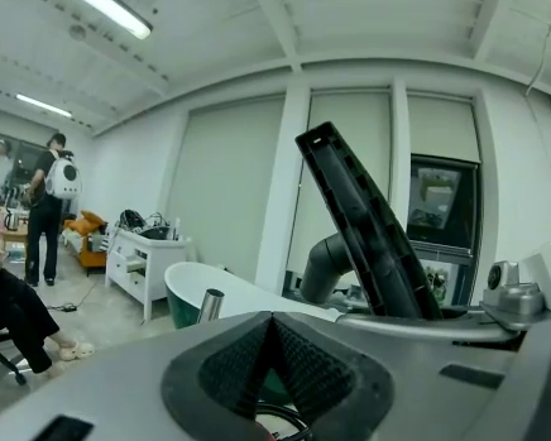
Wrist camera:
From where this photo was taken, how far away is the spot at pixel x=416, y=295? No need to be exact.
4 inches.

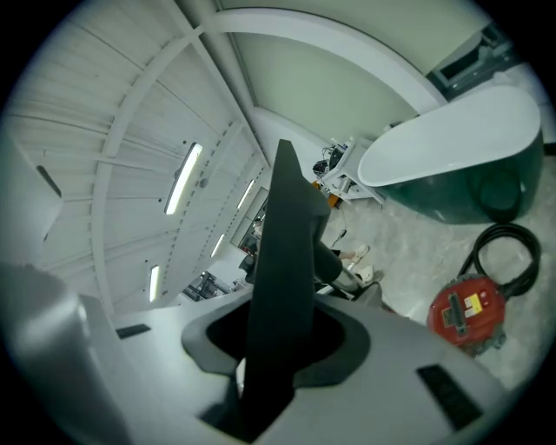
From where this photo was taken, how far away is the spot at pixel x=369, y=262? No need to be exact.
46 inches.

